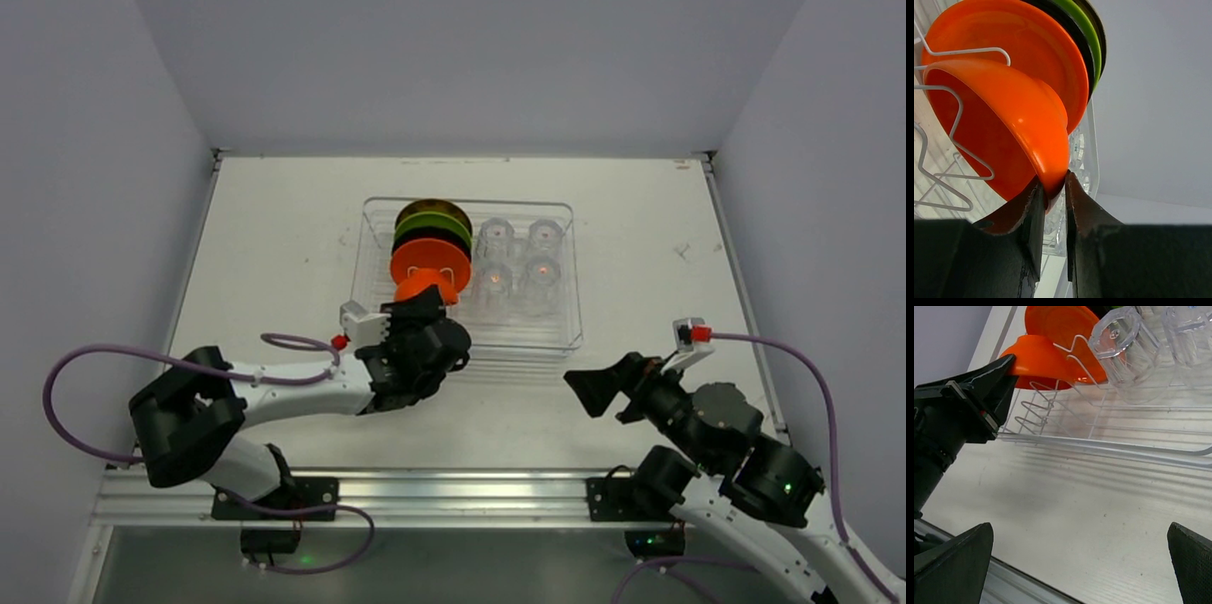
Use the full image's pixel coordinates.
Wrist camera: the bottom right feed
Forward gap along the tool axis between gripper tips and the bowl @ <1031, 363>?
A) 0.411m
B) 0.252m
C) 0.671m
B)
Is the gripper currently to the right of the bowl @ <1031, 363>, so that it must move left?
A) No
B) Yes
B)
